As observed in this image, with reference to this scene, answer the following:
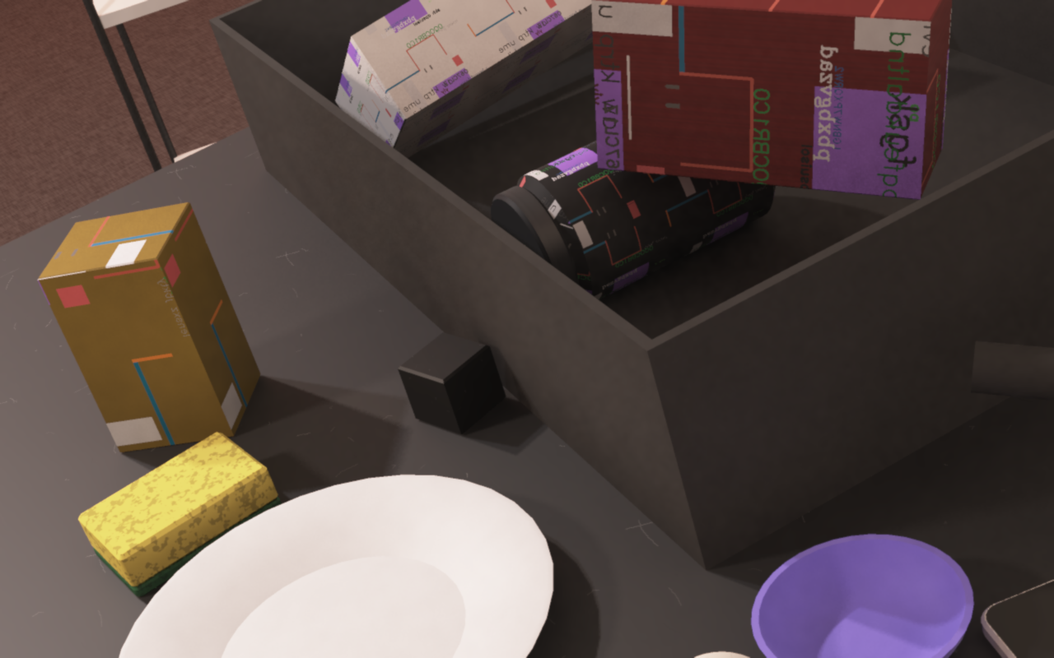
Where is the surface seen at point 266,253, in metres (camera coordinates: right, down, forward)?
(-0.172, -0.050, 1.145)

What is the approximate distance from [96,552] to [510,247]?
0.910 ft

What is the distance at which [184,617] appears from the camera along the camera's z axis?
81.8 cm

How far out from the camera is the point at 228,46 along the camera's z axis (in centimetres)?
117.7

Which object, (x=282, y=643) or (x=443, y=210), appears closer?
(x=282, y=643)

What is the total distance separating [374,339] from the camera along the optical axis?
101.5 cm

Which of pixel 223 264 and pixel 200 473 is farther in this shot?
pixel 223 264

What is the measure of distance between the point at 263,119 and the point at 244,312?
0.165 meters

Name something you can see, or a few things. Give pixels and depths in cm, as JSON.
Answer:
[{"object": "sponge", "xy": [178, 512], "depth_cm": 86.8}]

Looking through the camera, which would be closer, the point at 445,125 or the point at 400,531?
the point at 400,531

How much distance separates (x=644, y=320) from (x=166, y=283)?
0.845 feet

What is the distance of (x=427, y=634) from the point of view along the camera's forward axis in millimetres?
776

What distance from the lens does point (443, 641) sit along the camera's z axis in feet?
2.523

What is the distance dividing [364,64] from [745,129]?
28.4 cm

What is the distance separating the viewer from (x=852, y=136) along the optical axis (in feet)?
2.816

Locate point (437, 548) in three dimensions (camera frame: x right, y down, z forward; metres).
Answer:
(-0.042, 0.104, 0.821)

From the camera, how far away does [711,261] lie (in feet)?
3.227

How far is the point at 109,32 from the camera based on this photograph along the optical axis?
150.94 inches
